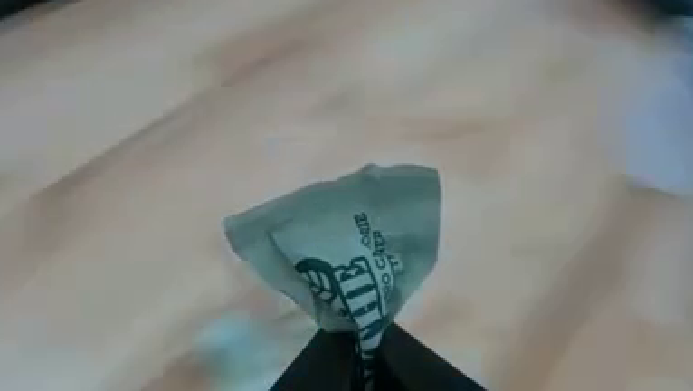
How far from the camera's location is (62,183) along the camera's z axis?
0.912 ft

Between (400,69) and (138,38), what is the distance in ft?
0.564

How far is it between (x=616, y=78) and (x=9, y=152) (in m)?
0.454

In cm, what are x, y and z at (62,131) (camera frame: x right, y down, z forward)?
(-14.4, -3.2, 29.1)

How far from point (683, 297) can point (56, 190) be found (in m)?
0.403

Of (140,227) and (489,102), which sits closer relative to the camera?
(140,227)

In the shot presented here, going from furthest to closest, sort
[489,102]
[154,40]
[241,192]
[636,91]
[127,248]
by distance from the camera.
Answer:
1. [636,91]
2. [489,102]
3. [154,40]
4. [241,192]
5. [127,248]

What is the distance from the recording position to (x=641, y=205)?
44.1 cm

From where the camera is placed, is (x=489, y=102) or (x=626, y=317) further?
(x=489, y=102)

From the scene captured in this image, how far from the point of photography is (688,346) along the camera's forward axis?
0.391 meters

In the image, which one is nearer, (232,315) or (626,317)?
(232,315)

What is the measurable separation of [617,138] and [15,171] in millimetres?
415

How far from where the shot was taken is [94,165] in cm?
28.9

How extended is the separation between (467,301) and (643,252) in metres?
0.159

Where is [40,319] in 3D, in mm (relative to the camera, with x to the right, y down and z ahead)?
(-134, 54, 245)

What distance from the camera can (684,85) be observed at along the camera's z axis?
49.0cm

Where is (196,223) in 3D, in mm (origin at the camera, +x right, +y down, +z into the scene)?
(-77, 15, 296)

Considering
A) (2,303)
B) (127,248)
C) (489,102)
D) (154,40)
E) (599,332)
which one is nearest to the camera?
(2,303)

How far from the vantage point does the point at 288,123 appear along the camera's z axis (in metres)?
0.350

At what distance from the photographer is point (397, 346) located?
9.2 cm

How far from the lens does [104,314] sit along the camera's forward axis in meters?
0.256

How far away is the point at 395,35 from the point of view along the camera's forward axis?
16.71 inches

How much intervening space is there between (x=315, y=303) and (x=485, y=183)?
0.969 ft
